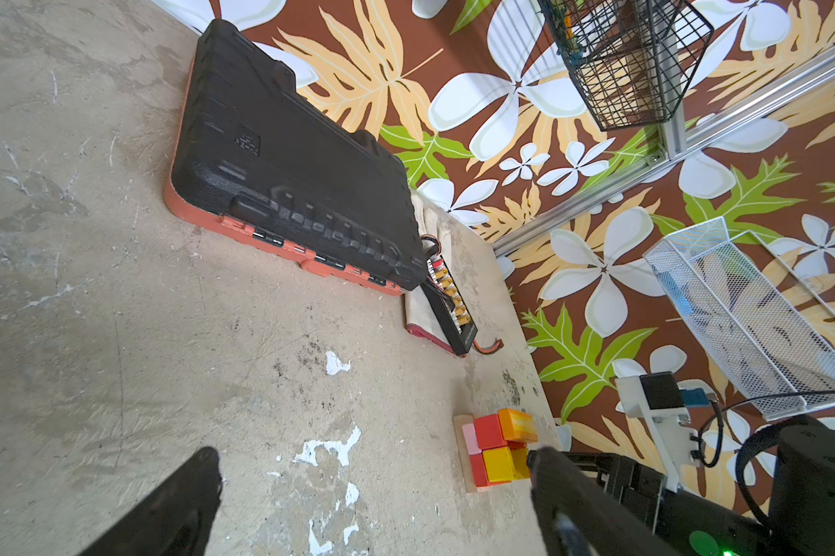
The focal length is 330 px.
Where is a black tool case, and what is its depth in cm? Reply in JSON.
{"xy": [269, 166], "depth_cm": 26.2}
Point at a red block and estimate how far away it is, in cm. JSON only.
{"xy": [488, 432], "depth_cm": 36.1}
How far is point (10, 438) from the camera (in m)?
0.150
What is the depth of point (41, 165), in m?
0.201
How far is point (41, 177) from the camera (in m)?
0.199
